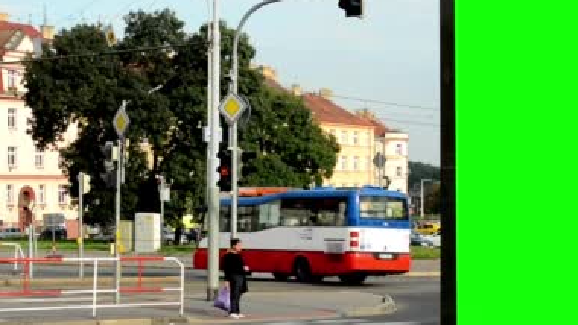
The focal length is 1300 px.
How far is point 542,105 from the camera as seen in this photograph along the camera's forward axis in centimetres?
489

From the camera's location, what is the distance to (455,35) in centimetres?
511

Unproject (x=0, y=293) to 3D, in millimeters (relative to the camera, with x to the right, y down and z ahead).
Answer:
(-5213, 2381, 23634)

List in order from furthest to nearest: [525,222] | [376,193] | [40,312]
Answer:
[376,193] > [40,312] > [525,222]

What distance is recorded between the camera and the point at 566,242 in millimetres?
4820

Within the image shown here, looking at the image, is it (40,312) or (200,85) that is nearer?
(40,312)

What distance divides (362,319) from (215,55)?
699 centimetres

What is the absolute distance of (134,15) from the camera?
2768 inches

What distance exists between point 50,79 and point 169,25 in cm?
695

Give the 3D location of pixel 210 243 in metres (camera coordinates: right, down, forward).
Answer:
(-1.69, 1.76, 28.14)

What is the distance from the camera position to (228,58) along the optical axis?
68815 millimetres

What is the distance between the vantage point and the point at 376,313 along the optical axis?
1087 inches

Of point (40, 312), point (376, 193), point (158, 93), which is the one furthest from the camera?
point (158, 93)

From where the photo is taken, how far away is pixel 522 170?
4.95 meters

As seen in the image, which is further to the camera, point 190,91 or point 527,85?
point 190,91

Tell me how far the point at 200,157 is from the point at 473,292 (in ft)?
214

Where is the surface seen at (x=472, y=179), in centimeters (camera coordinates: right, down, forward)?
(72, 7, 507)

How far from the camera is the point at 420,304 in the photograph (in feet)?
101

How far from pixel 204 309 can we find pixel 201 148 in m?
43.6

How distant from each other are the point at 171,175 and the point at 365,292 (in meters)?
36.0

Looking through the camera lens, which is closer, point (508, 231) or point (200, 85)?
point (508, 231)

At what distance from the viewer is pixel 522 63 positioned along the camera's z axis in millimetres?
4931

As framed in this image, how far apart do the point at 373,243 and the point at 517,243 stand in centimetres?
3301
